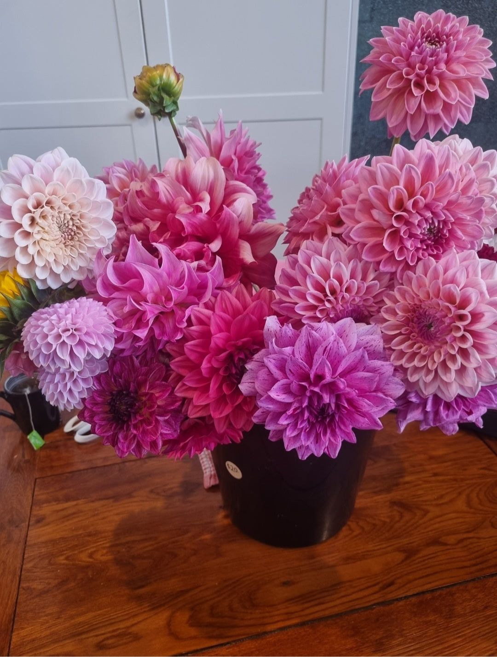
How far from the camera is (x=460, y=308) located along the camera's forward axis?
0.29m

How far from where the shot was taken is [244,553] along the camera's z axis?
0.46 meters

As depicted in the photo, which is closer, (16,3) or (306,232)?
(306,232)

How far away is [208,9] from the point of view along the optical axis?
5.42 ft

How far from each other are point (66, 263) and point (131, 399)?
10cm

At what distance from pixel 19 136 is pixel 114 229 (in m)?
1.71

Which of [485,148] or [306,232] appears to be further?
[485,148]

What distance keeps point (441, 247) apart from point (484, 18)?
225cm

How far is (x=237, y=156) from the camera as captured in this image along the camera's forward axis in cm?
39

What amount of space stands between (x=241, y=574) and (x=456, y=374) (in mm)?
279

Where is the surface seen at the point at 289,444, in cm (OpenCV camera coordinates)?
(3, 7, 29)

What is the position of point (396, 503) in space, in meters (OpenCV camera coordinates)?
(0.16, 0.18, 0.51)

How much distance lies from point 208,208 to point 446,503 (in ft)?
1.30

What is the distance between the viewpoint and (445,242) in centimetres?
32

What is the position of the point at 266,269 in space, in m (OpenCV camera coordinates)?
(0.01, -0.04, 0.37)

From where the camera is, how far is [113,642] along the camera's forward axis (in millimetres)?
393

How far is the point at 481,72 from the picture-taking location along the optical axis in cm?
37

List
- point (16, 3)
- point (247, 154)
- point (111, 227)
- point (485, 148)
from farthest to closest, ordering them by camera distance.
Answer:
point (485, 148), point (16, 3), point (247, 154), point (111, 227)

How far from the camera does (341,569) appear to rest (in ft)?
1.45

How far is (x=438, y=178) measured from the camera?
31 centimetres

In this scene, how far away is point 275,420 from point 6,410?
1.73 ft

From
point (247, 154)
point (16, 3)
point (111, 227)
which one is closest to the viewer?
point (111, 227)

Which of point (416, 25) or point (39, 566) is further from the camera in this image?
point (39, 566)
